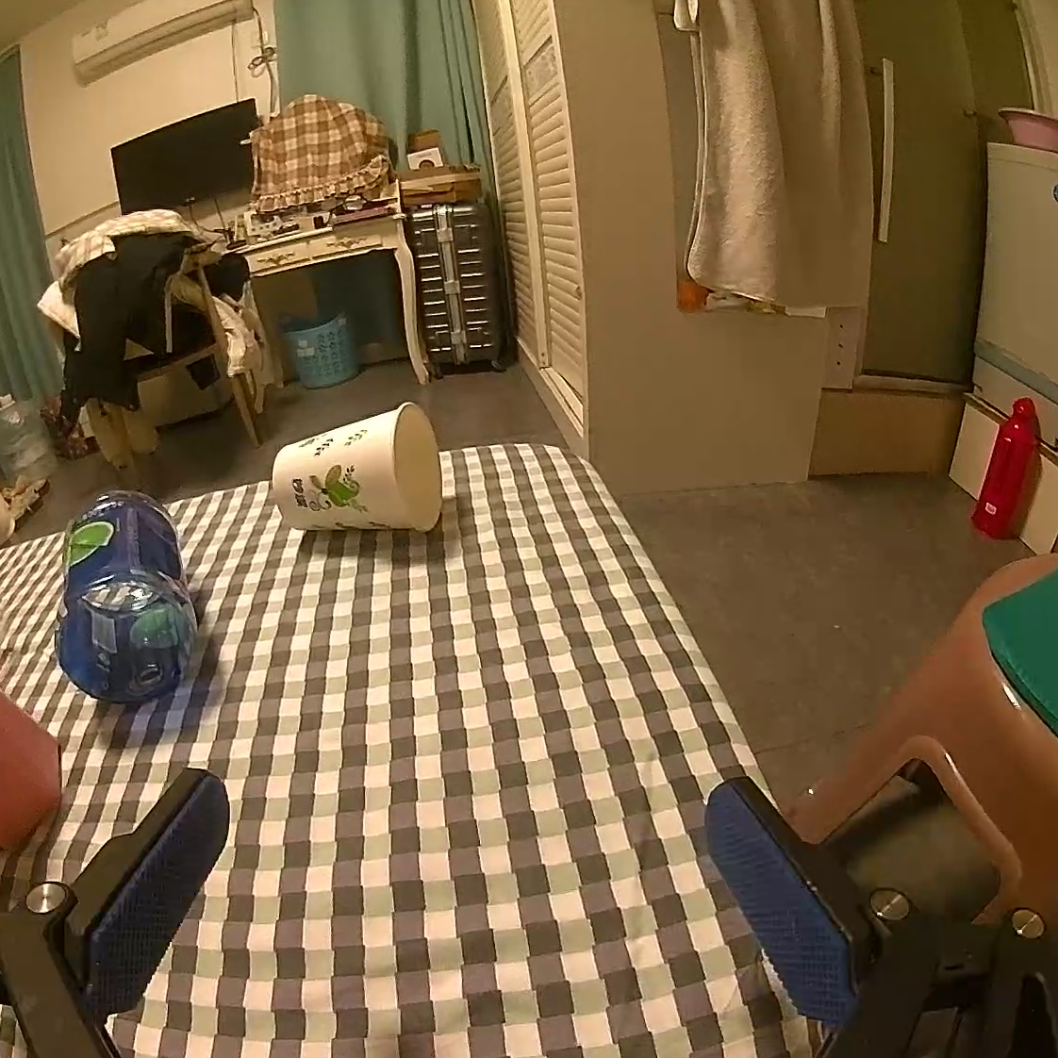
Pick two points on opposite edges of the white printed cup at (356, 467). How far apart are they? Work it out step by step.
Real size: about 5.7 cm
Edge pixels: (356, 421), (356, 527)
Size in pixels = 527 - 421 = 106 px
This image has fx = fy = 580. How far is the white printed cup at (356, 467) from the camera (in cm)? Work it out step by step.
Distance from the camera = focal length * real size / size in pixels = 580 * 5.7 / 106 = 31.2 cm
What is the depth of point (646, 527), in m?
1.25
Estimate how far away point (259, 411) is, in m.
2.23
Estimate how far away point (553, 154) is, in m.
1.18
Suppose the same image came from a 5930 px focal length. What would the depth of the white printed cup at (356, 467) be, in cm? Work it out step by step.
Distance from the camera = focal length * real size / size in pixels = 5930 * 5.7 / 106 = 318.9 cm
